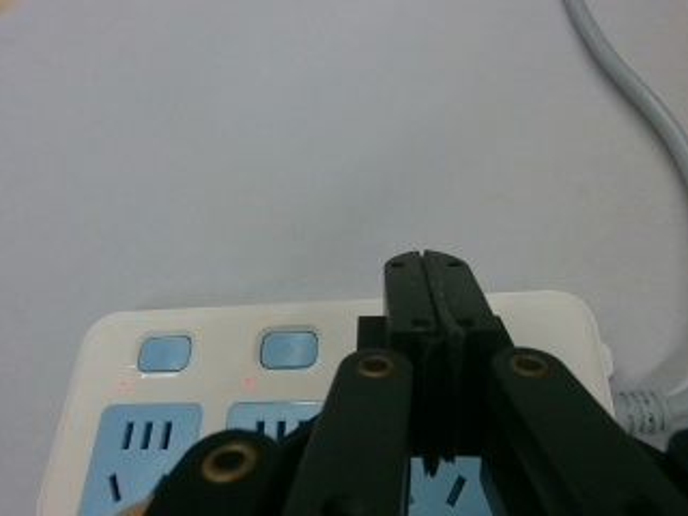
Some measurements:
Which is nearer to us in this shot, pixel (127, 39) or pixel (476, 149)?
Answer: pixel (476, 149)
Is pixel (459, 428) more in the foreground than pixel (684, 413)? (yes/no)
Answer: yes
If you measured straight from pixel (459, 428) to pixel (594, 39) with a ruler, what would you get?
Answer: It's about 20.3 cm.
